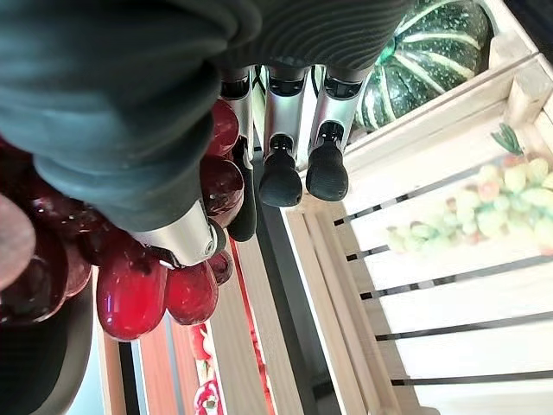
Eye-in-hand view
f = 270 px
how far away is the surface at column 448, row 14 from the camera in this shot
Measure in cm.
about 34.5 cm
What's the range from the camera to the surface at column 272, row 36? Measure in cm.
about 6.9 cm
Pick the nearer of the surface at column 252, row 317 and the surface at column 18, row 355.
the surface at column 18, row 355
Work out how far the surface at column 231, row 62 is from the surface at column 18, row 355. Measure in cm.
about 10.2 cm
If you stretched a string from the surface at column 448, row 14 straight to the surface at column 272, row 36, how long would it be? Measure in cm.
about 42.2 cm
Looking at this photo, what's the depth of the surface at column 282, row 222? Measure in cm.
about 50.8 cm
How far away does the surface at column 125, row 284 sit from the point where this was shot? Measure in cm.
about 8.1 cm
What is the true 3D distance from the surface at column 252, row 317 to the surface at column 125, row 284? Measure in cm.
about 36.7 cm
